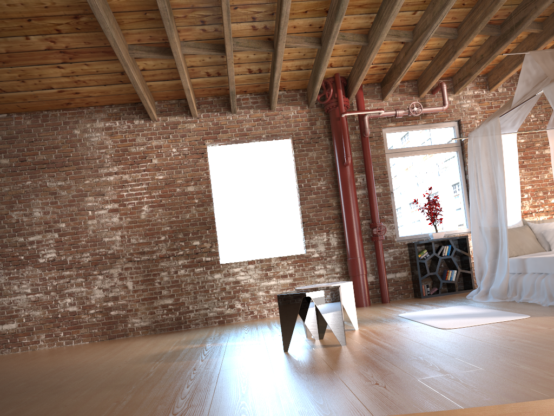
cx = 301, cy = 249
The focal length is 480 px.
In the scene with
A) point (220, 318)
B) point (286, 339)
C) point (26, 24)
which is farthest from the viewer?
point (220, 318)

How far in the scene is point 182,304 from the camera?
6.94m

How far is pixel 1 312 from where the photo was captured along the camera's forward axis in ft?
21.8

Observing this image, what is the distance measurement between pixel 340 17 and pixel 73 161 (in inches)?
169

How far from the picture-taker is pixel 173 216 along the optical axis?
22.9 feet

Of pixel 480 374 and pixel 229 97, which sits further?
pixel 229 97

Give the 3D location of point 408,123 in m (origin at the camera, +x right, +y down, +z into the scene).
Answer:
(1.68, -1.96, 7.46)

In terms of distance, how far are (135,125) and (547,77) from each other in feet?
18.0

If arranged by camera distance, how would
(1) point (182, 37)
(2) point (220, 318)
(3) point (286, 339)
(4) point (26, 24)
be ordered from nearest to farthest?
(3) point (286, 339) → (4) point (26, 24) → (1) point (182, 37) → (2) point (220, 318)

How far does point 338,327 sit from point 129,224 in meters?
4.18

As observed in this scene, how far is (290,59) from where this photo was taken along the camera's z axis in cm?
631

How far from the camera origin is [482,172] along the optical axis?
582cm

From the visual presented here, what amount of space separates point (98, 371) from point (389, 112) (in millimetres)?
5182

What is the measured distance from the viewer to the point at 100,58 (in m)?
5.66

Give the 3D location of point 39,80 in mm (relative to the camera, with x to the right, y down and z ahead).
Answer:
(-3291, -2110, 5989)

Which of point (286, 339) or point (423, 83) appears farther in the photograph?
point (423, 83)

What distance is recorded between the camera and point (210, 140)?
7103 mm

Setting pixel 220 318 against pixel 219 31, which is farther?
pixel 220 318

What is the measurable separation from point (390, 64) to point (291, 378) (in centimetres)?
530

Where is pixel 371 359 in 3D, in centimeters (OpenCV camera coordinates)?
(50, 77, 332)

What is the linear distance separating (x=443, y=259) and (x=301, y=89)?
3.42 meters

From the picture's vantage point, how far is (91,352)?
5671 millimetres

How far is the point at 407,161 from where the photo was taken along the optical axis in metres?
7.53
